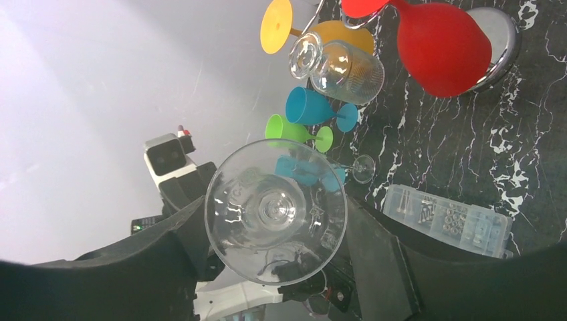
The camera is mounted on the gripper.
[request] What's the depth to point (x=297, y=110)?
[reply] Estimated at 68.7 cm.
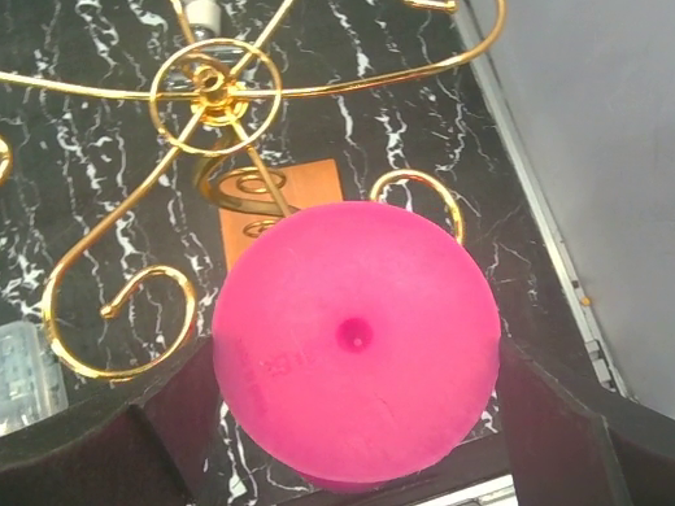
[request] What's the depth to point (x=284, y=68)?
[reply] Estimated at 61.7 cm.
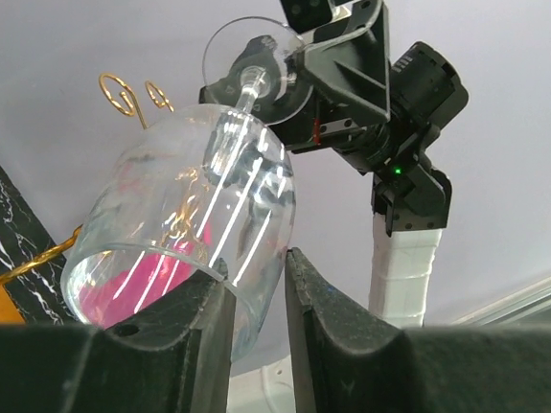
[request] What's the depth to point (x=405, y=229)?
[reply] Estimated at 41.1 cm.
